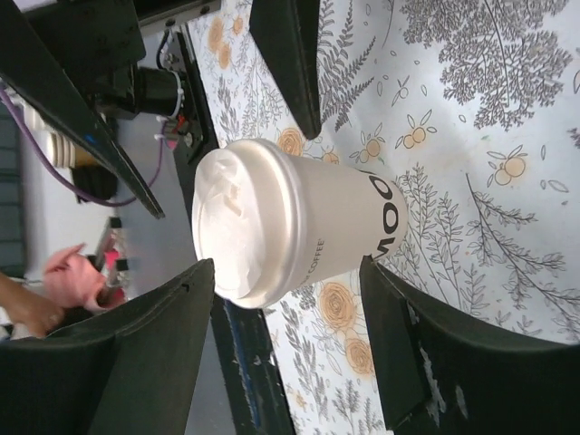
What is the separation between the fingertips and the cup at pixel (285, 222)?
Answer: 20mm
